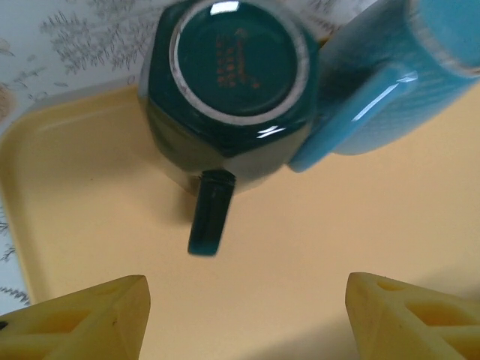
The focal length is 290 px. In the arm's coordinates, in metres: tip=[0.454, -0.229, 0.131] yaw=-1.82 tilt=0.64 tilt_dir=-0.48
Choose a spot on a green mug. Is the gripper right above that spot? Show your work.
Green mug: at (229, 97)
Where the gripper would land: (220, 257)
Gap right in the image ≈ -0.006 m (as if seen from straight overhead; perspective puts the point's pixel right of the landing spot)
Gap up in the image ≈ 0.060 m
Image right, in the arm's axes = (cos(yaw), sin(yaw)) = (cos(-1.82), sin(-1.82)) = (-0.247, -0.969)
Image up, in the arm's axes = (-sin(yaw), cos(yaw)) = (0.969, -0.247)
Move = gap right × image right + gap up × image up = -0.006 × (-0.247, -0.969) + 0.060 × (0.969, -0.247) = (0.060, -0.009) m
Goal = tip + move = (0.454, -0.229) + (0.060, -0.009) = (0.514, -0.238) m
Distance to move = √(0.060² + (-0.009)²) = 0.061 m
Lined up (within 0.02 m)? 0.061 ≥ 0.02, so no
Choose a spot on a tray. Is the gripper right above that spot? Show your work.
Tray: at (82, 202)
Where the gripper would land: (220, 257)
Gap right in the image ≈ -0.090 m
Gap up in the image ≈ 0.037 m
Image right, in the arm's axes = (cos(yaw), sin(yaw)) = (cos(-1.82), sin(-1.82)) = (-0.247, -0.969)
Image up, in the arm's axes = (-sin(yaw), cos(yaw)) = (0.969, -0.247)
Move = gap right × image right + gap up × image up = -0.090 × (-0.247, -0.969) + 0.037 × (0.969, -0.247) = (0.058, 0.078) m
Goal = tip + move = (0.454, -0.229) + (0.058, 0.078) = (0.512, -0.151) m
Distance to move = √(0.058² + 0.078²) = 0.097 m
Lined up (within 0.02 m)? 0.097 ≥ 0.02, so no
